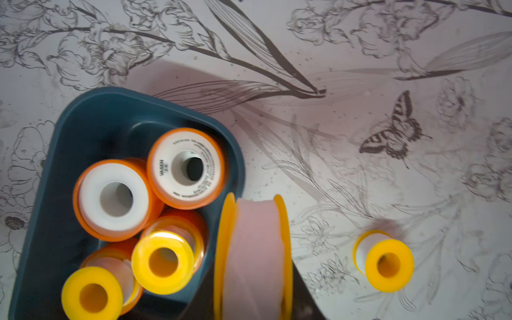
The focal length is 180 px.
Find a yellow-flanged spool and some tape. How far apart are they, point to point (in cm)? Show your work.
Yellow-flanged spool: pixel (383, 257), depth ≈ 21.4 cm
Tape: pixel (185, 160), depth ≈ 18.7 cm
Difference across the image ≈ 24.9 cm
Depth difference = 21.4 − 18.7 = 2.7 cm
Total distance = √(difference across the image² + depth difference²) = √(24.9² + 2.7²) = 25.0 cm
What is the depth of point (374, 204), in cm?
22.6
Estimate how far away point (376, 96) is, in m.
0.22
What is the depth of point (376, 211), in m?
0.23
